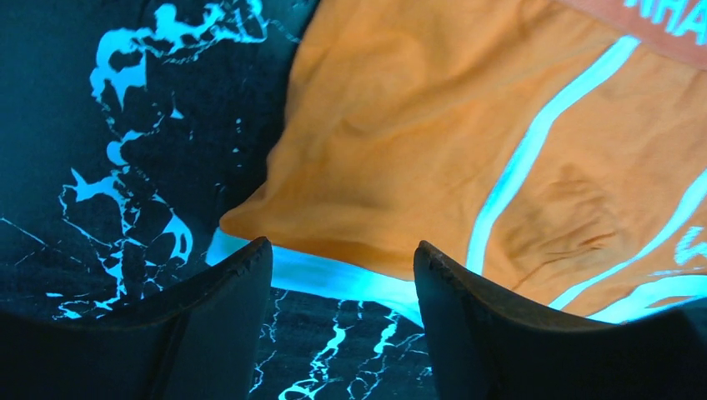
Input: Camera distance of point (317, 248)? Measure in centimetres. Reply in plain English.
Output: Looking through the camera, point (317, 248) is about 17.0 centimetres away.
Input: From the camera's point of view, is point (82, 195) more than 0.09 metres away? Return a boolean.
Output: true
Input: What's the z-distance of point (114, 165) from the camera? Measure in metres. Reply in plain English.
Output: Point (114, 165) lies at roughly 0.138 metres from the camera.
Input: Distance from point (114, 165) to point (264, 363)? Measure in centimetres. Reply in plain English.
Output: The distance of point (264, 363) from point (114, 165) is about 14.8 centimetres.
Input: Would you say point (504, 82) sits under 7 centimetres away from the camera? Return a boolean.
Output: false
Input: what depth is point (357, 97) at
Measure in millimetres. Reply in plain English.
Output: In this image, the depth of point (357, 97) is roughly 134 millimetres.
